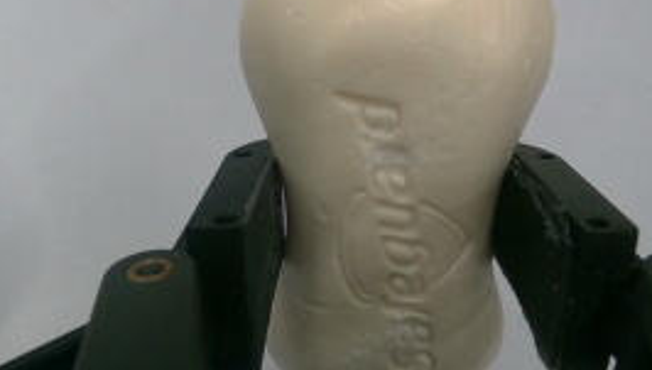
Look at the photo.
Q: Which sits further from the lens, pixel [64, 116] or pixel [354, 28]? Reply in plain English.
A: It's pixel [64, 116].
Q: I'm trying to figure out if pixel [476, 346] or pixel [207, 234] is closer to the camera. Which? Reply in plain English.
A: Pixel [207, 234].
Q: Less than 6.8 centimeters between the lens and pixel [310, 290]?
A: no
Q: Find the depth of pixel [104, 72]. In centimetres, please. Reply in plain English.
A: Maybe 20.9 centimeters.
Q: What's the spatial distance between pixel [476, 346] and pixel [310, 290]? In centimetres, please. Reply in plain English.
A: Somewhere around 3.5 centimeters.
